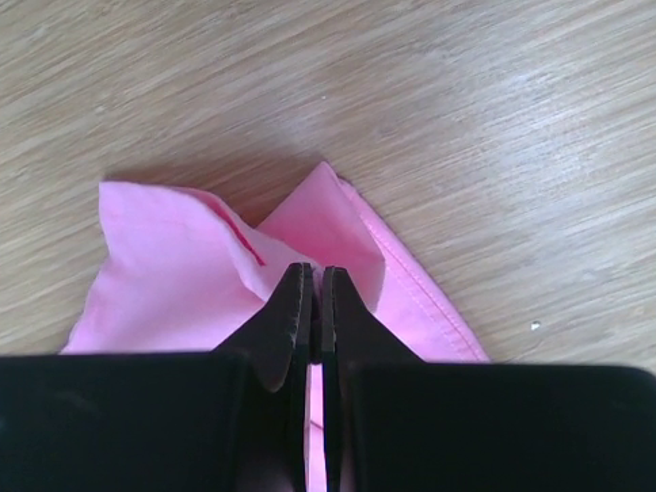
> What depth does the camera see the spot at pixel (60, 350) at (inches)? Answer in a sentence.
I'd say 11.4 in.
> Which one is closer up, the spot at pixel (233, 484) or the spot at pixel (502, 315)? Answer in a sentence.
That's the spot at pixel (233, 484).
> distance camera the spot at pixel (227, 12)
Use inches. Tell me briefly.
Depth: 8.7 in.
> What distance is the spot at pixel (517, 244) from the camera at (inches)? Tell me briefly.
About 9.8 in.
